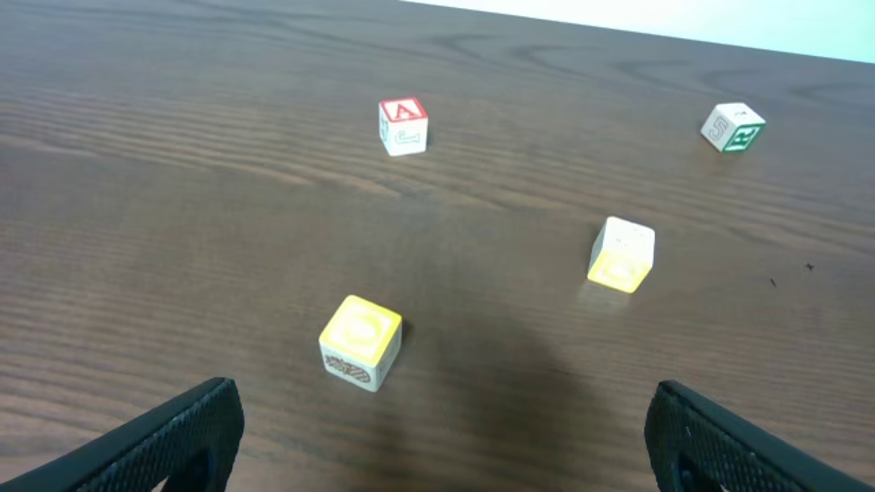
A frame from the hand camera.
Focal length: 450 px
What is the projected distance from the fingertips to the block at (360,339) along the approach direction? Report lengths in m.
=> 0.094 meters.
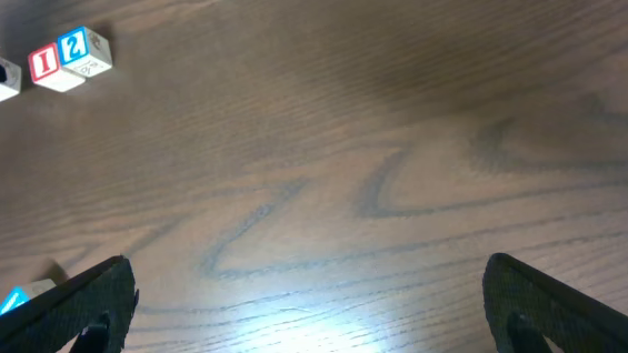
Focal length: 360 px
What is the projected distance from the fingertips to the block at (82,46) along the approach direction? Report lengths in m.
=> 0.246 meters.
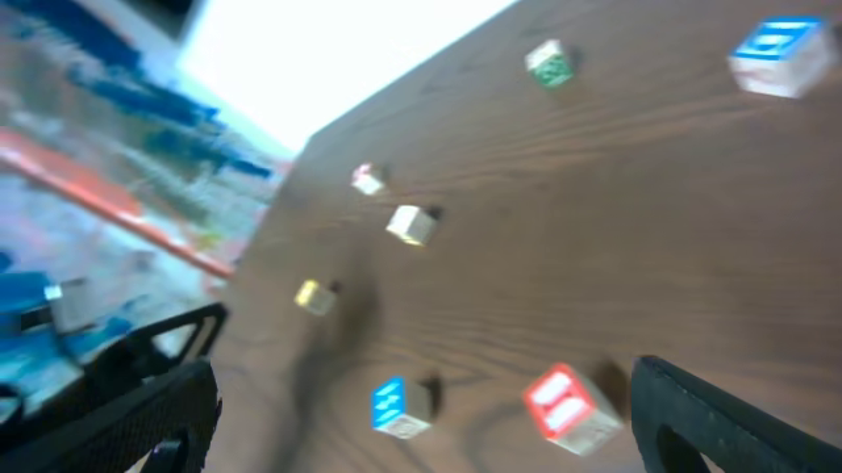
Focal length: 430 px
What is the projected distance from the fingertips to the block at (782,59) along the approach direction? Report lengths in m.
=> 0.176 meters.
